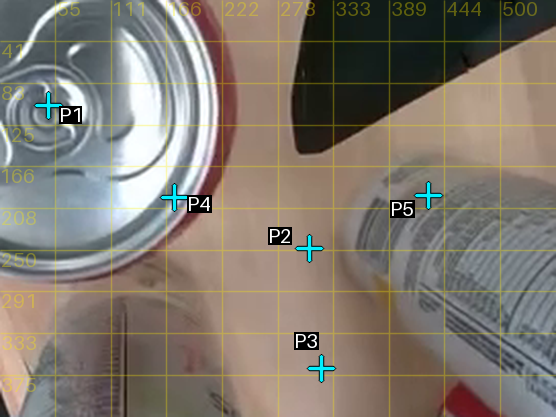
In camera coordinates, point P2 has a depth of ten inches.
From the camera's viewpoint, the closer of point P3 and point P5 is point P5.
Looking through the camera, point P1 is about four inches away.
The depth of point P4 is four inches.
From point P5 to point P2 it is two inches.
